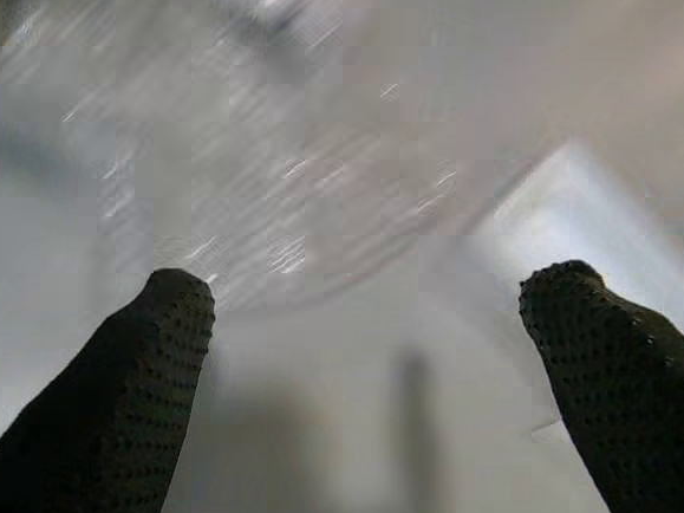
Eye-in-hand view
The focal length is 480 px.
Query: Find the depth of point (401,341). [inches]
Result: 6.5 in
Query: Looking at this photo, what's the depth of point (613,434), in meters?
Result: 0.072 m
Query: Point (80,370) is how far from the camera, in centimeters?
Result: 6.4 cm
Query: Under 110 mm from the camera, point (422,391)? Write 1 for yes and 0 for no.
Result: 0
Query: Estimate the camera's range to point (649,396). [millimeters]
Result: 66 mm
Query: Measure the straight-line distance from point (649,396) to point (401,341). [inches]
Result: 4.0 in
